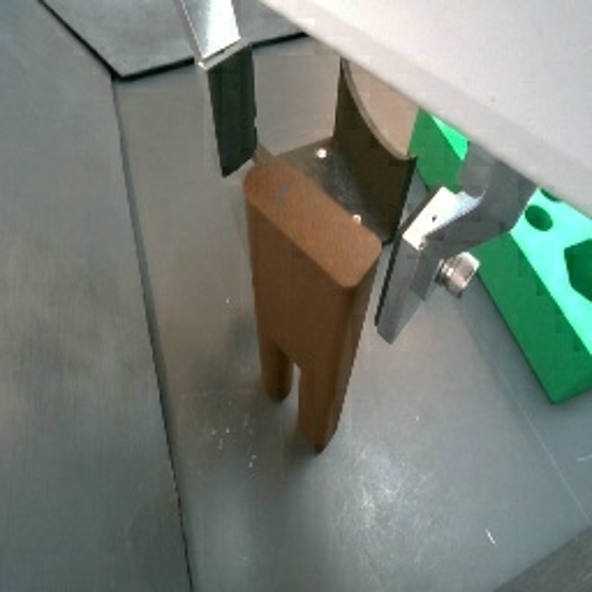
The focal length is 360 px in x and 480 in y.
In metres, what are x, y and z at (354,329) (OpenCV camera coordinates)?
(0.029, 0.011, 0.159)

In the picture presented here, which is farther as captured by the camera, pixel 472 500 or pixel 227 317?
pixel 227 317

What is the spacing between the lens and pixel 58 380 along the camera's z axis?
8.49 inches

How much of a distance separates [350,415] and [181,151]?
274mm

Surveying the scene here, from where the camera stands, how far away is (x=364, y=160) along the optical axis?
34.1 centimetres

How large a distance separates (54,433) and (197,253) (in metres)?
0.165

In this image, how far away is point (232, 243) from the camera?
33.5cm

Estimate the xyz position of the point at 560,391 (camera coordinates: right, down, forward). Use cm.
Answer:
(19.8, 5.3, 26.0)

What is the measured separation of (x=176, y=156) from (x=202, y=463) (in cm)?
24.9

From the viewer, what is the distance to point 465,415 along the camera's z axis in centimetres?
26.7

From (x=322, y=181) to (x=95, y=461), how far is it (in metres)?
0.264

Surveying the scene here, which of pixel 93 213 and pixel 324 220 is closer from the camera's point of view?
pixel 324 220

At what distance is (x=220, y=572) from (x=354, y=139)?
0.961ft

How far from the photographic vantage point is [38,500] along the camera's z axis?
7.08 inches

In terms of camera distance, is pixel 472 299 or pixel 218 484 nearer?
pixel 218 484

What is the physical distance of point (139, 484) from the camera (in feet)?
0.716

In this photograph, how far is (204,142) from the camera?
397 millimetres

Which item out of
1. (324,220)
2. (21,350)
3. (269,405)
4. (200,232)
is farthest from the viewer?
(200,232)

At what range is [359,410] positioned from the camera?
268mm

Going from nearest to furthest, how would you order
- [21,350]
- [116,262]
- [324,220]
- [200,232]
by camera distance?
[324,220] → [21,350] → [116,262] → [200,232]

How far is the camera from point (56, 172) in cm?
29.7

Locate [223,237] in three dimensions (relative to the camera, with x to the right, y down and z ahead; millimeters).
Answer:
(-62, -41, 339)

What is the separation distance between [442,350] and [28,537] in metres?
0.280
